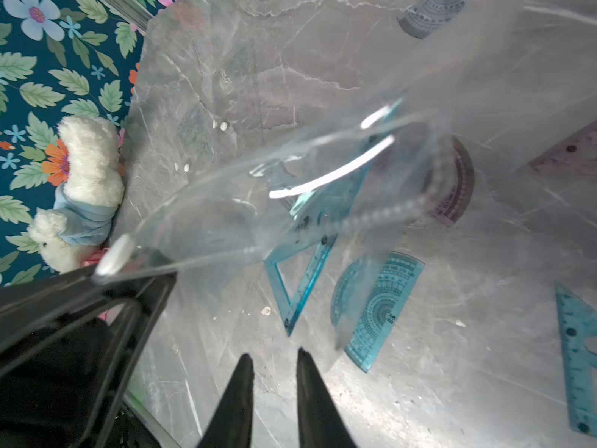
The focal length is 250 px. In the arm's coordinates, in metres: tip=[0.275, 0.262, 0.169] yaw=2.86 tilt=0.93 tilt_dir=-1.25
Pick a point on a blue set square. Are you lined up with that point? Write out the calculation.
Blue set square: pixel (314, 276)
Spot straight below the gripper: (381, 327)
Gap right in the picture ≈ -0.055 m
Gap up in the picture ≈ 0.041 m
Picture right, in the arm's axes = (cos(yaw), sin(yaw)) = (cos(2.86), sin(2.86)) = (-0.961, 0.278)
Picture up, in the arm's axes = (-sin(yaw), cos(yaw)) = (-0.278, -0.961)
Move = gap right · picture right + gap up · picture up = -0.055 · (-0.961, 0.278) + 0.041 · (-0.278, -0.961) = (0.041, -0.055) m
New position = tip + move = (0.275, 0.262) + (0.041, -0.055) = (0.316, 0.207) m
Distance to move = √(0.041² + (-0.055)²) = 0.069 m
Lined up (within 0.02 m)? 0.069 ≥ 0.02, so no
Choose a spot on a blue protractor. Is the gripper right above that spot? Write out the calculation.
Blue protractor: pixel (378, 310)
Spot straight below the gripper: (381, 327)
Gap right in the picture ≈ -0.001 m
Gap up in the picture ≈ 0.013 m
Picture right, in the arm's axes = (cos(yaw), sin(yaw)) = (cos(2.86), sin(2.86)) = (-0.961, 0.278)
Picture up, in the arm's axes = (-sin(yaw), cos(yaw)) = (-0.278, -0.961)
Move = gap right · picture right + gap up · picture up = -0.001 · (-0.961, 0.278) + 0.013 · (-0.278, -0.961) = (-0.003, -0.013) m
New position = tip + move = (0.275, 0.262) + (-0.003, -0.013) = (0.272, 0.249) m
Distance to move = √((-0.003)² + (-0.013)²) = 0.013 m
Lined up (within 0.02 m)? 0.013 < 0.02, so yes
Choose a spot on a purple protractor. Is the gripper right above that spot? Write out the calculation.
Purple protractor: pixel (455, 189)
Spot straight below the gripper: (381, 327)
Gap right in the picture ≈ 0.066 m
Gap up in the picture ≈ 0.100 m
Picture right, in the arm's axes = (cos(yaw), sin(yaw)) = (cos(2.86), sin(2.86)) = (-0.961, 0.278)
Picture up, in the arm's axes = (-sin(yaw), cos(yaw)) = (-0.278, -0.961)
Move = gap right · picture right + gap up · picture up = 0.066 · (-0.961, 0.278) + 0.100 · (-0.278, -0.961) = (-0.091, -0.078) m
New position = tip + move = (0.275, 0.262) + (-0.091, -0.078) = (0.184, 0.184) m
Distance to move = √((-0.091)² + (-0.078)²) = 0.120 m
Lined up (within 0.02 m)? 0.120 ≥ 0.02, so no
